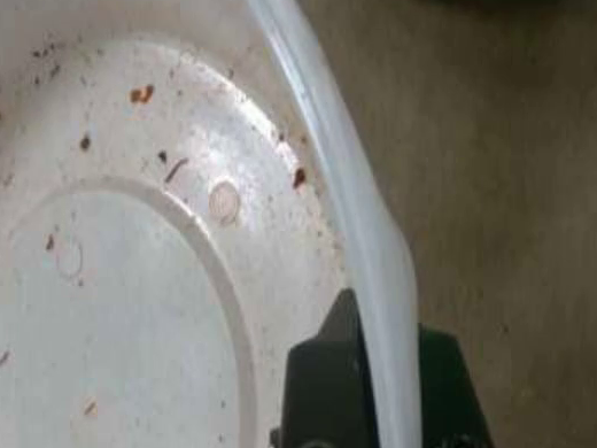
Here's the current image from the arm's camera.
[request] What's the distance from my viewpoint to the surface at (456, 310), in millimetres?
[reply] 749 millimetres.
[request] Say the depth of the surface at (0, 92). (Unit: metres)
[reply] 0.198 metres.
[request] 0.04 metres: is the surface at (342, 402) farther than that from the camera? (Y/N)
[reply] Y.
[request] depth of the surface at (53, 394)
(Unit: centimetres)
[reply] 19.0 centimetres.
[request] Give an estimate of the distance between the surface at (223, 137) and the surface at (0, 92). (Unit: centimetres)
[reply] 8.1 centimetres.
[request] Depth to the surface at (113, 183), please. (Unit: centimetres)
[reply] 19.1 centimetres.
